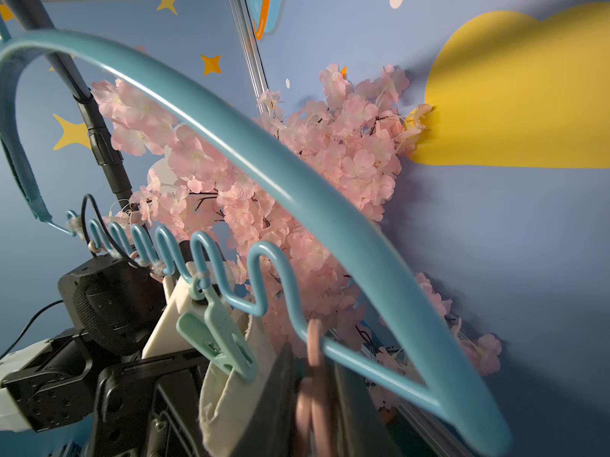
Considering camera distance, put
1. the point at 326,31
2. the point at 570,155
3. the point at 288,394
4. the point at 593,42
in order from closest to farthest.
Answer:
1. the point at 288,394
2. the point at 593,42
3. the point at 570,155
4. the point at 326,31

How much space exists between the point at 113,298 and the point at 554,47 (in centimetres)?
40.6

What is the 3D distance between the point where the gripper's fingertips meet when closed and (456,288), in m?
0.319

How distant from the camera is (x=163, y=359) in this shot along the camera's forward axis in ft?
0.592

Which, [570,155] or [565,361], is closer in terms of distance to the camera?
[570,155]

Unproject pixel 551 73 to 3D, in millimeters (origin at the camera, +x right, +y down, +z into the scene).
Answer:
(195, -114, 193)

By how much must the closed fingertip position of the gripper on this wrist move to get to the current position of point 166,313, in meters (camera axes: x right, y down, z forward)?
(-0.101, 0.011, 0.092)

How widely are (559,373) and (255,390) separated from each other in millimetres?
321

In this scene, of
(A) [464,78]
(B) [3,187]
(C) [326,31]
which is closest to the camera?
(A) [464,78]

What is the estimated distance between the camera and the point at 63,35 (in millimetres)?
81

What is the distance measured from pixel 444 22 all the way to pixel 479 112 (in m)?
0.094

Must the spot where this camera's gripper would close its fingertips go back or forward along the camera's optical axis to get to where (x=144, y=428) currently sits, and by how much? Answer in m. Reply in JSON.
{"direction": "forward", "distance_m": 0.077}

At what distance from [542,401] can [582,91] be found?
30.6cm

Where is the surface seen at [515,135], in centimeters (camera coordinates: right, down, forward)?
(19.3, -8.0, 22.8)

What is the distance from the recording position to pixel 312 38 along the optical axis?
457mm

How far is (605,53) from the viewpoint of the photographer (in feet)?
0.545

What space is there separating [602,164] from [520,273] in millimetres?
120

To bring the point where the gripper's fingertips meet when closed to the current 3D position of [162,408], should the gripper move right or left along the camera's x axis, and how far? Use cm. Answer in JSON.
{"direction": "left", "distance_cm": 9.3}

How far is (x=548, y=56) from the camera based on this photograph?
0.190 metres

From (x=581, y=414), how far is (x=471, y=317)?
0.118m

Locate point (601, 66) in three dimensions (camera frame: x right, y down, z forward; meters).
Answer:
(0.208, -0.105, 0.170)

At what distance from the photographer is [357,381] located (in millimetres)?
76

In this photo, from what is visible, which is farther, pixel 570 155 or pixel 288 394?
pixel 570 155

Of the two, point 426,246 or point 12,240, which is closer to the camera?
point 426,246

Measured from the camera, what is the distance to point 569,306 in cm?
24.2

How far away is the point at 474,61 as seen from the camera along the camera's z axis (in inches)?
9.28

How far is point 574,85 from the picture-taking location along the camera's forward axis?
185 millimetres
